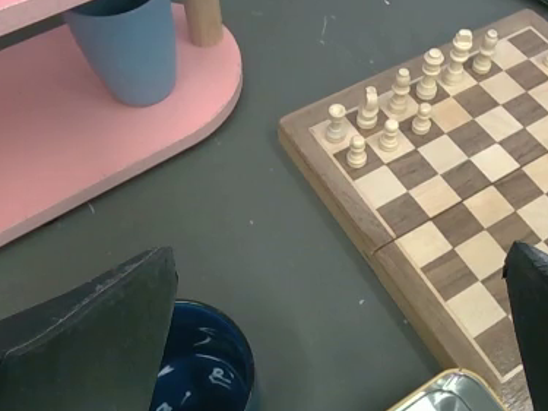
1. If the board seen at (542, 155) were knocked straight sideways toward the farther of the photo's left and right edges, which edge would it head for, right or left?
left
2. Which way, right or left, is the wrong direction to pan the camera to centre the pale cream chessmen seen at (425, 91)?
left
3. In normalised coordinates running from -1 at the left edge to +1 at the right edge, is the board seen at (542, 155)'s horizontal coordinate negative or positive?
positive
